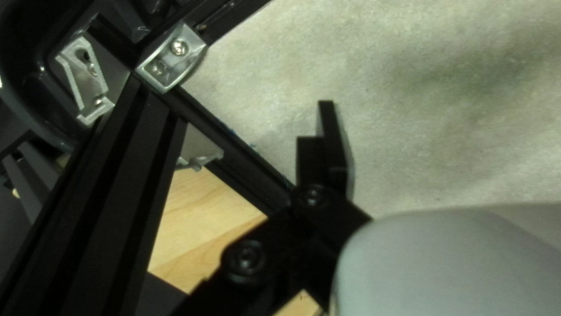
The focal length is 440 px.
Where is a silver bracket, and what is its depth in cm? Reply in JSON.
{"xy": [166, 65], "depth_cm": 22.5}
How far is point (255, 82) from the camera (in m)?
0.245
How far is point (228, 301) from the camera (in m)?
0.090
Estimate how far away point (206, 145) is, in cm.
24.0
